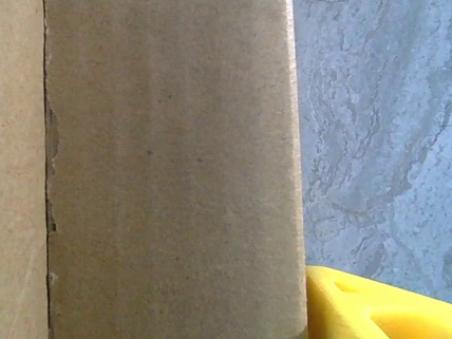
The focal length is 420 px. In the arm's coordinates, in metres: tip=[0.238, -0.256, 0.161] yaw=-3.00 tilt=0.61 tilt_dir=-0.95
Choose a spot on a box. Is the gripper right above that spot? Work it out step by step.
Box: at (167, 146)
Spot straight below the gripper: (177, 291)
Error right in the picture: about 0.006 m, ignoring height (the point only appears left of the landing spot because of the viewpoint)
Error up in the picture: about 0.032 m
Picture right, in the arm's axes = (cos(yaw), sin(yaw)) = (cos(-3.00), sin(-3.00)) = (-0.990, -0.141)
Picture up, in the arm's axes = (-sin(yaw), cos(yaw)) = (0.141, -0.990)
Move = error right * picture right + error up * picture up = 0.006 * (-0.990, -0.141) + 0.032 * (0.141, -0.990) = (-0.001, -0.033) m
New position = tip + move = (0.238, -0.256) + (-0.001, -0.033) = (0.237, -0.289) m
Distance to move = sqrt((-0.001)^2 + (-0.033)^2) = 0.033 m
Lined up (within 0.02 m)? 0.033 >= 0.02, so no
